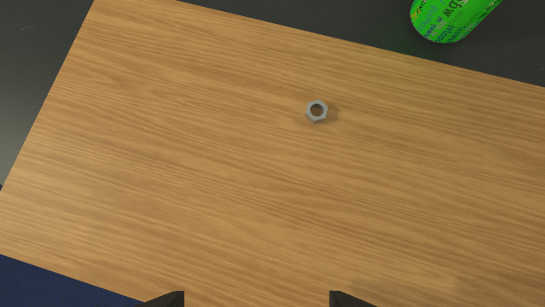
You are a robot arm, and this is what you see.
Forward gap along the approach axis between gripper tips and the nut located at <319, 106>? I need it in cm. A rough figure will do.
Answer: approx. 9cm
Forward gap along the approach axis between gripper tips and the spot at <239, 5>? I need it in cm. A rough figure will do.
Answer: approx. 12cm
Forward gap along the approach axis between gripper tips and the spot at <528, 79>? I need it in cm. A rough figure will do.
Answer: approx. 10cm
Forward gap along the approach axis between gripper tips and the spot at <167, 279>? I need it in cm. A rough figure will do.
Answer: approx. 8cm
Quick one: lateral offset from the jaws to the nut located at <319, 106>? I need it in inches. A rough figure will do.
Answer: right: 2in
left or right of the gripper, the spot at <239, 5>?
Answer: left
